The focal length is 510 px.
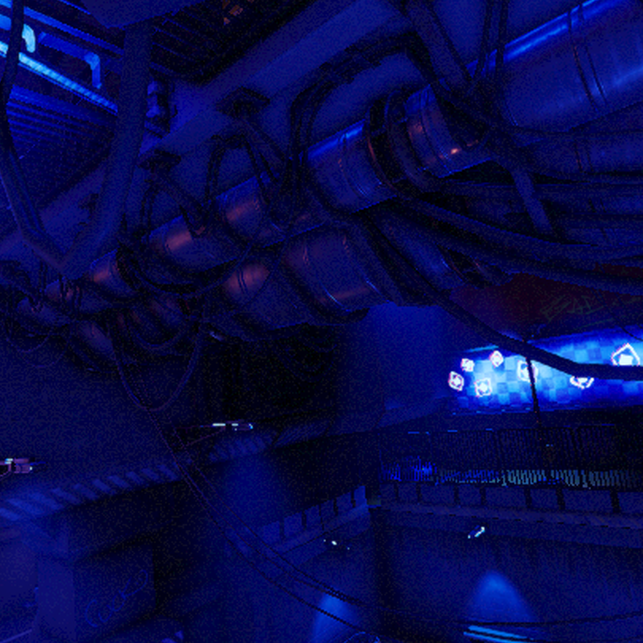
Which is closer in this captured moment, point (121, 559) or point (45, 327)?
point (45, 327)

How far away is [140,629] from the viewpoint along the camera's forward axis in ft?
43.4

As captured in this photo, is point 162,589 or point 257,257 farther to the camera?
point 162,589

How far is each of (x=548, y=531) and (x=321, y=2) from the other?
52.2 ft

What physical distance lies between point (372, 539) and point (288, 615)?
4540 millimetres

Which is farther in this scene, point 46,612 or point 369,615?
point 369,615

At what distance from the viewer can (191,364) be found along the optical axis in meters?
8.06

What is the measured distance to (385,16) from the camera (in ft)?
12.7

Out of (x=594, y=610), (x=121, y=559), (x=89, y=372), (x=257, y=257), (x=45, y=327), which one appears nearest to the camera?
(x=257, y=257)

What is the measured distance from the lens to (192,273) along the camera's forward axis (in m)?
7.72

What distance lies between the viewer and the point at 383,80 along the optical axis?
4.86 metres

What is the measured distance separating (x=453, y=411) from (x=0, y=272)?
2015 cm

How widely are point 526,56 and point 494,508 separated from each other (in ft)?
51.0

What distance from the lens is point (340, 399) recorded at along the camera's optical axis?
67.2ft

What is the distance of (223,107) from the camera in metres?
4.83

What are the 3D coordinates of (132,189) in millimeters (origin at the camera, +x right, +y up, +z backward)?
(-2485, 1763, -6830)

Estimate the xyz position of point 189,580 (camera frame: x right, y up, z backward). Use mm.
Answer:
(-3818, -7568, -15480)

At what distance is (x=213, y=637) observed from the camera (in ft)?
51.2

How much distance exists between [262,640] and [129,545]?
15.9 ft

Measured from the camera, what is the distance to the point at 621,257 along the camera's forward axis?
159 inches

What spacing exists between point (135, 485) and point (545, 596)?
40.7 feet

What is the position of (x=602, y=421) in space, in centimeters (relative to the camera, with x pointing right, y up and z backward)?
(1211, -426, -2133)

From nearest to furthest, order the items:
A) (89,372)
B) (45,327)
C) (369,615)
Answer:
1. (45,327)
2. (89,372)
3. (369,615)
